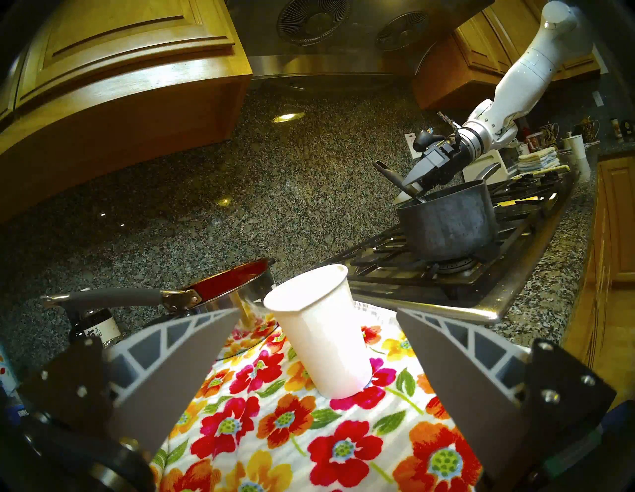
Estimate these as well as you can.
**Question:** Which is the more distant of the surface at (453, 438) and the surface at (173, 85)?
Options: the surface at (453, 438) | the surface at (173, 85)
**Answer:** the surface at (173, 85)

**Question:** What's the depth of the surface at (155, 271) in this frame?
Options: 38.1 centimeters | 56.0 centimeters
**Answer:** 56.0 centimeters

**Question:** Work out how far the surface at (234, 18) is from the camera's viewpoint.
Options: 75.2 centimeters | 46.3 centimeters
**Answer:** 46.3 centimeters

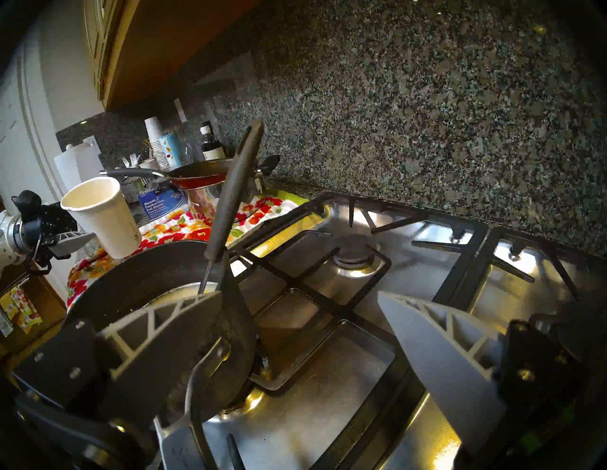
**Question:** Which is the more distant of the surface at (174, 334) and the surface at (313, 372)?
Options: the surface at (174, 334) | the surface at (313, 372)
**Answer:** the surface at (313, 372)

**Question:** What's the depth of the surface at (255, 61) in this frame?
Options: 29.0 centimeters | 53.8 centimeters
**Answer:** 53.8 centimeters

**Question:** Work out how far the surface at (398, 51) is from the camera's viewpoint.
Options: 19.2 centimeters | 31.6 centimeters
**Answer:** 31.6 centimeters

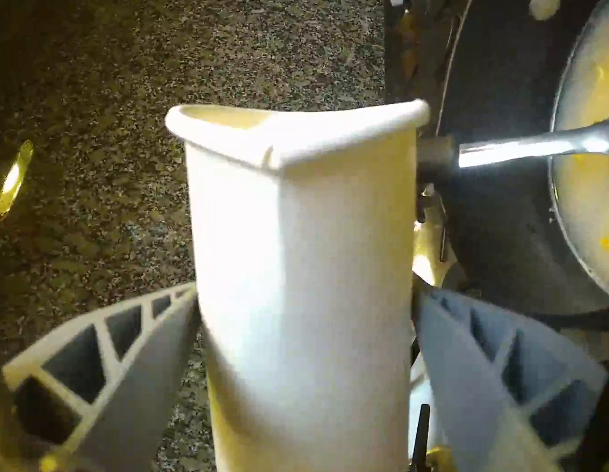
**Question:** Which is the more distant of the surface at (260, 461) and the surface at (206, 165)?
Options: the surface at (206, 165) | the surface at (260, 461)
**Answer:** the surface at (260, 461)

**Question:** What's the depth of the surface at (89, 193) in this frame?
Options: 51.2 centimeters | 35.1 centimeters
**Answer:** 51.2 centimeters

**Question:** Work out how far the surface at (399, 354) is from the camera's viewpoint.
Options: 3.4 centimeters | 6.1 centimeters | 11.0 centimeters | 19.7 centimeters
**Answer:** 11.0 centimeters

